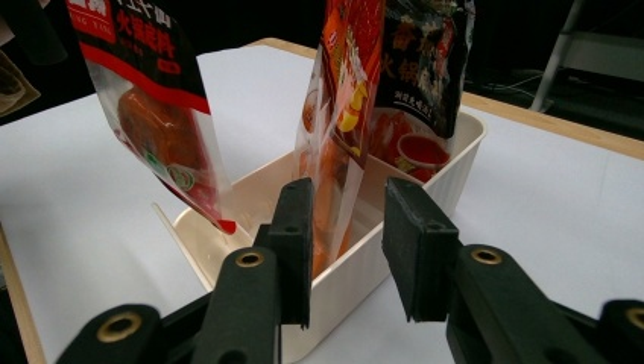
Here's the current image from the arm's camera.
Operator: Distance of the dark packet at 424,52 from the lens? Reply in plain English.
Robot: Seen from the camera, the dark packet at 424,52 lies at a depth of 22.3 cm.
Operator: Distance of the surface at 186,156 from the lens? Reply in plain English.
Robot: Seen from the camera, the surface at 186,156 lies at a depth of 15.7 cm.
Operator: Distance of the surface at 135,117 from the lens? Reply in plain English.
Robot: Seen from the camera, the surface at 135,117 lies at a depth of 16.4 cm.
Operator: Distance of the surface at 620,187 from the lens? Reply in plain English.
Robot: Seen from the camera, the surface at 620,187 lies at a depth of 32.0 cm.
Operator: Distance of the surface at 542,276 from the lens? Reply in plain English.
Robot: Seen from the camera, the surface at 542,276 lies at a depth of 25.5 cm.
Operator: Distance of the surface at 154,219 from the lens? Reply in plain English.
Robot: Seen from the camera, the surface at 154,219 lies at a depth of 33.4 cm.
